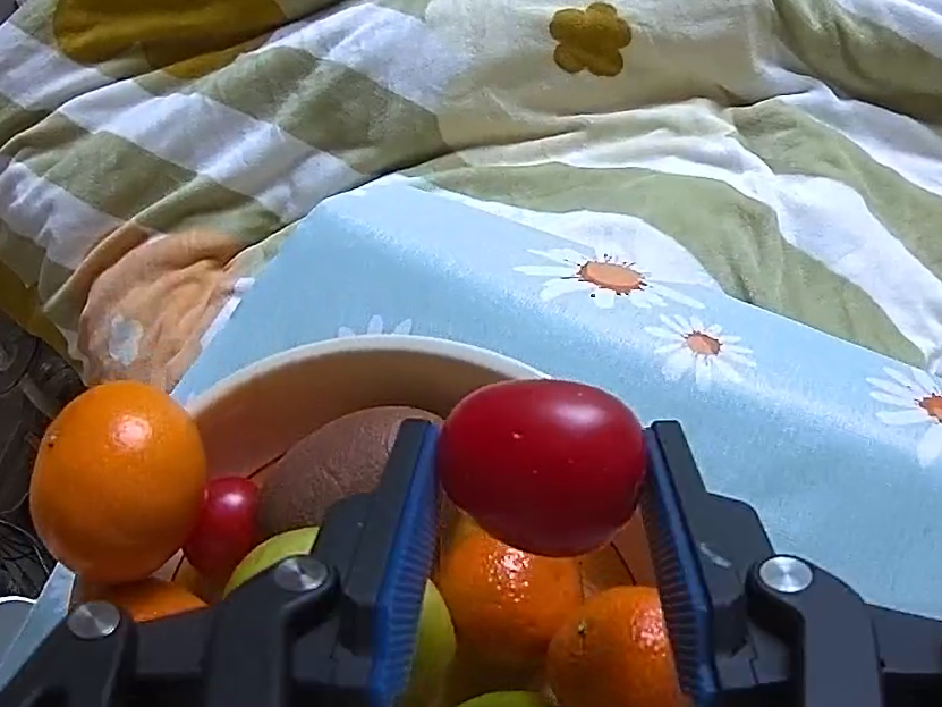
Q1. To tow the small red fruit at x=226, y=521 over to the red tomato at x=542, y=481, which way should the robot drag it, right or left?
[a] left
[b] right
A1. b

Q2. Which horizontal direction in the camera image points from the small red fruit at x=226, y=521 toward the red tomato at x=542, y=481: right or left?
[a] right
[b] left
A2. a

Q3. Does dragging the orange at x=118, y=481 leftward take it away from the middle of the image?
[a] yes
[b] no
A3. a

